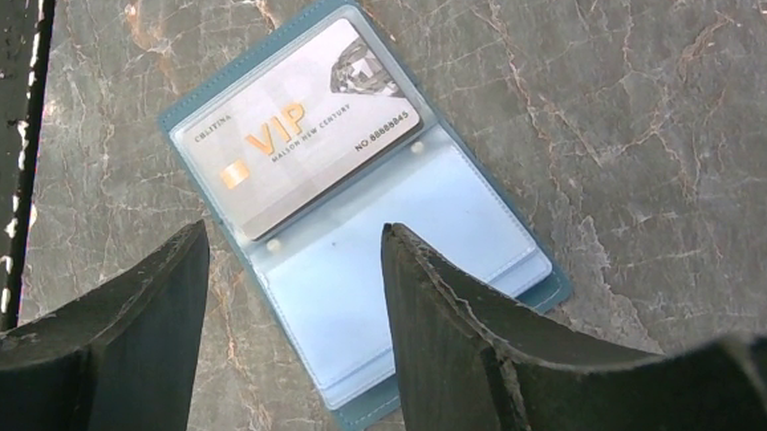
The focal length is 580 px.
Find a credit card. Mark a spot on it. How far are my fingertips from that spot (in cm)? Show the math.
Where the fingertips would meet: pixel (293, 235), depth ≈ 15.0 cm
Credit card: pixel (296, 131), depth ≈ 23.5 cm
Forward = object depth - fingertip depth = 23.5 - 15.0 = 8.5 cm
Right of the fingertips ≈ 0.0 cm
Down from the fingertips ≈ -3.2 cm
Straight-line distance = sqrt(forward^2 + right^2 + down^2) = sqrt(8.5^2 + 0.0^2 + (-3.2)^2) = 9.1 cm
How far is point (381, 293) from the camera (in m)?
0.220
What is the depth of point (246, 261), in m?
0.245
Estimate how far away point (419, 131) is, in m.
0.230
